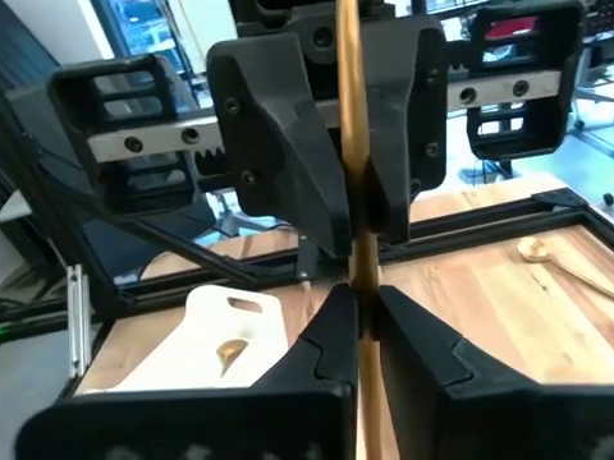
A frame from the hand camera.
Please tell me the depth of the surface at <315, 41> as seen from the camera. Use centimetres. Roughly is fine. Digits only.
14
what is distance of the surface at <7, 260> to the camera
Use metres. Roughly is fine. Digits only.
2.83
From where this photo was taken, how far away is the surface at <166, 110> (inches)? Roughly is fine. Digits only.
6
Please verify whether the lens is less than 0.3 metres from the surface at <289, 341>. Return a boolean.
False
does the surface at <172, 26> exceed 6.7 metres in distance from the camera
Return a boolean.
False
